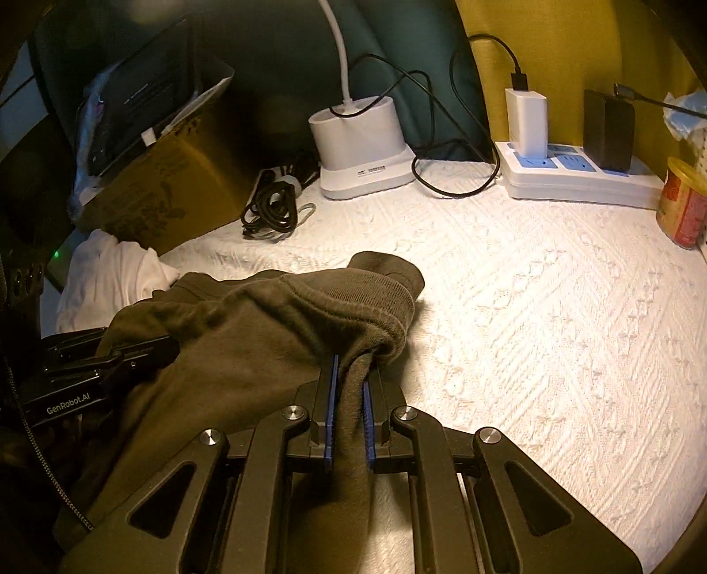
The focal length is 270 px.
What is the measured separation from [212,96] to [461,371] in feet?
0.907

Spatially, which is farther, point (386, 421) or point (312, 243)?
point (312, 243)

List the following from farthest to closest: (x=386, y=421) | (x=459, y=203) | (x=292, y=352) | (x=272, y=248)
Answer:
(x=272, y=248)
(x=459, y=203)
(x=292, y=352)
(x=386, y=421)

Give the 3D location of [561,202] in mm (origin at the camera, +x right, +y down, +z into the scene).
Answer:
(175, -72, 165)

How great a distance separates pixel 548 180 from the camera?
16.0 cm

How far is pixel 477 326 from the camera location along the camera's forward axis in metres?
0.130

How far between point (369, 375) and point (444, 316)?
6.5 centimetres

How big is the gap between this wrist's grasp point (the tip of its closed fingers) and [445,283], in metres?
0.073

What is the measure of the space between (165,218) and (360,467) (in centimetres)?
32.6

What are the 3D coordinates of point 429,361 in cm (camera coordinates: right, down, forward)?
(4.0, 3.6, 12.7)

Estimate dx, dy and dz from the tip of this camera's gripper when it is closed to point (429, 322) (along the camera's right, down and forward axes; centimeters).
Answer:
(4.2, -1.9, 1.2)

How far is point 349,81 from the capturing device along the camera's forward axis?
0.223 m

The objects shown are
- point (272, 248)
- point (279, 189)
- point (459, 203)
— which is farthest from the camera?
point (279, 189)

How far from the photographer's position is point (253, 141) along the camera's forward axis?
32.0cm

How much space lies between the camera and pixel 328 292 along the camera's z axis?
4.51 inches

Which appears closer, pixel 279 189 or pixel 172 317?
pixel 172 317

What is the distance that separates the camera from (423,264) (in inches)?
6.68

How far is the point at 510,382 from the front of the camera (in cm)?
10.6

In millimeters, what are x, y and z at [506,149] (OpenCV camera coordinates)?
(141, -126, 192)

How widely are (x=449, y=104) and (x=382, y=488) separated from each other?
1.008 feet

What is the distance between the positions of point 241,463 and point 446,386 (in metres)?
0.094

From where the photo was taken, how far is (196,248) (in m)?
0.268

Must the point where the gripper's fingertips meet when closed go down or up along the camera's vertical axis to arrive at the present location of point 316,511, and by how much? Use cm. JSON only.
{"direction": "down", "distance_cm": 4.8}

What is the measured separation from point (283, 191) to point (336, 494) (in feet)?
0.859

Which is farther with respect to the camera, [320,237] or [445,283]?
[320,237]

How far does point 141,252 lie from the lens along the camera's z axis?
0.238 m

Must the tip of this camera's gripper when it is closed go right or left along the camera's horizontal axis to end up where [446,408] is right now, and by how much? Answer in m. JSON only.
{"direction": "right", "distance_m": 0.043}
